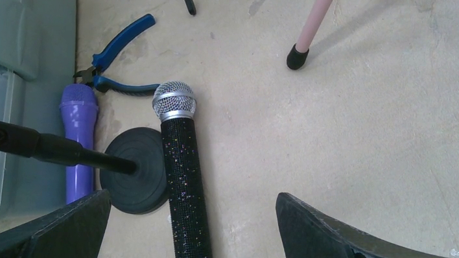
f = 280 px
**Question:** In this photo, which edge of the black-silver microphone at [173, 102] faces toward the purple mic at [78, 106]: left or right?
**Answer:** left

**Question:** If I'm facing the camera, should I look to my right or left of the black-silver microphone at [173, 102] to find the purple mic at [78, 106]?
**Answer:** right

